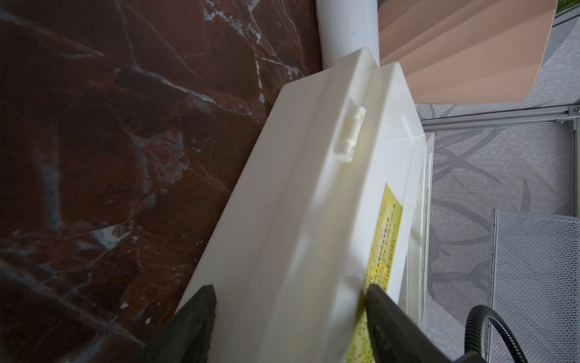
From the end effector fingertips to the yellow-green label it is 0.05 m.
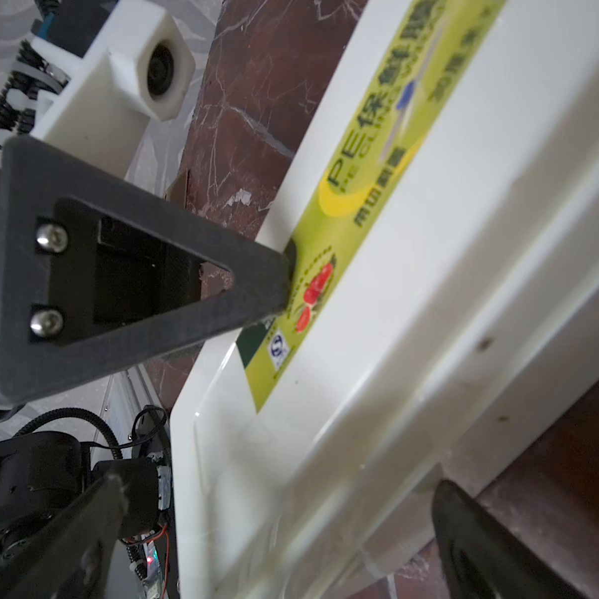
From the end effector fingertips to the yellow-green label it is 0.11 m.
